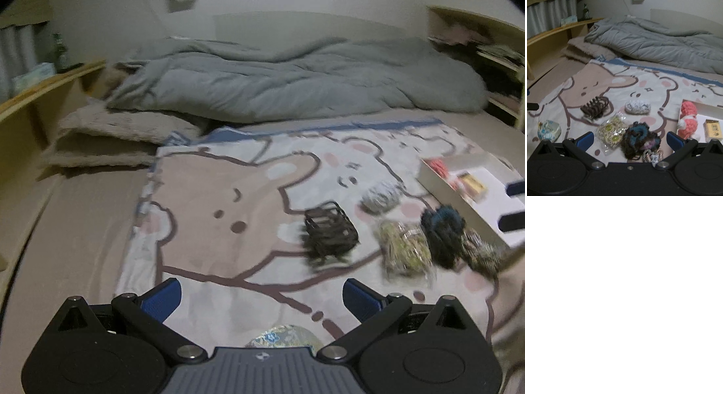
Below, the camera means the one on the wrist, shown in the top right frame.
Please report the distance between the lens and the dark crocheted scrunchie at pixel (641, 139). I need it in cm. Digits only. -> 23.2
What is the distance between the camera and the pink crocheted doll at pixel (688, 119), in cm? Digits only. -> 26.1
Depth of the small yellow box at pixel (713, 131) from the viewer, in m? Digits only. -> 0.240
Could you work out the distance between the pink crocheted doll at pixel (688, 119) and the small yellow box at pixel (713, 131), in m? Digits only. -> 0.097
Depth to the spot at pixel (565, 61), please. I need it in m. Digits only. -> 0.802
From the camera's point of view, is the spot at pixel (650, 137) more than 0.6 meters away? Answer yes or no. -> No.
